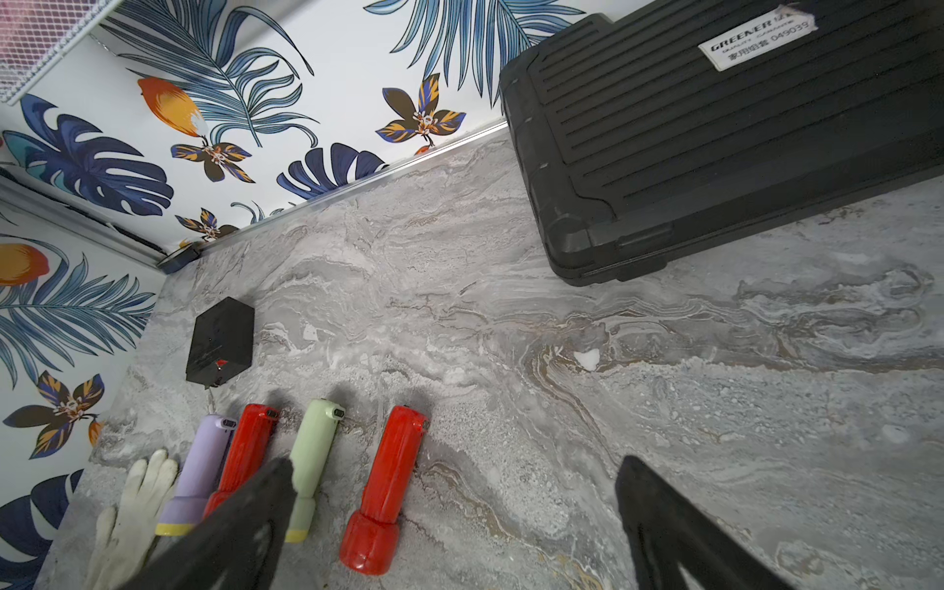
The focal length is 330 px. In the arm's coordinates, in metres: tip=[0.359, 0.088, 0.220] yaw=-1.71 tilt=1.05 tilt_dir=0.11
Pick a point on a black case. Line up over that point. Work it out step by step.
Black case: at (715, 143)
Spot straight below the gripper: (563, 492)
Error right in the image ≈ 0.153 m
Error up in the image ≈ 0.209 m
Image right, in the arm's axes = (cos(yaw), sin(yaw)) = (cos(-1.71), sin(-1.71)) = (-0.139, -0.990)
Image up, in the arm's axes = (-sin(yaw), cos(yaw)) = (0.990, -0.139)
Move = error right × image right + error up × image up = 0.153 × (-0.139, -0.990) + 0.209 × (0.990, -0.139) = (0.186, -0.181) m
Goal = tip + move = (0.359, 0.088) + (0.186, -0.181) = (0.545, -0.093) m
Distance to move = √(0.186² + (-0.181)²) = 0.260 m
Lined up before the move (within 0.02 m)? 0.260 ≥ 0.02, so no
